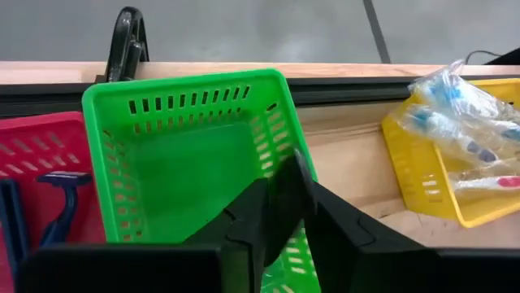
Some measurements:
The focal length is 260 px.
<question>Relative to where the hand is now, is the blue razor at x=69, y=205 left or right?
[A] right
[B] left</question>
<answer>B</answer>
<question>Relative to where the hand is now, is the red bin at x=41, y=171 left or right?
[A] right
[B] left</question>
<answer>B</answer>
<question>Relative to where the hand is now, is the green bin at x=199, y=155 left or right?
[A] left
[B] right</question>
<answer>A</answer>
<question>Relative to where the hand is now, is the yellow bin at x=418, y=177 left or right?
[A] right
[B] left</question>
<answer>A</answer>
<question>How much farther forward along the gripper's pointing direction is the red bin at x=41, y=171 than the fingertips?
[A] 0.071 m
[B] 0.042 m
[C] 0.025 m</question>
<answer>B</answer>
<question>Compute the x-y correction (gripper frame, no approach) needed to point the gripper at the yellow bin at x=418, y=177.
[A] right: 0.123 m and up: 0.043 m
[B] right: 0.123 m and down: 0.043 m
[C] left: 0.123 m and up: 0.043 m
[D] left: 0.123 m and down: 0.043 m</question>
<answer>B</answer>
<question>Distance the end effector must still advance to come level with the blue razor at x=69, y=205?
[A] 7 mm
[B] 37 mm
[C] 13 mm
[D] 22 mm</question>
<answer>B</answer>
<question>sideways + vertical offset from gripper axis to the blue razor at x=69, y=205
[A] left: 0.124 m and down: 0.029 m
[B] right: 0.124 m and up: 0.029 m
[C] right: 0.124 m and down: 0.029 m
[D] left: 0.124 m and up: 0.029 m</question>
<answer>A</answer>
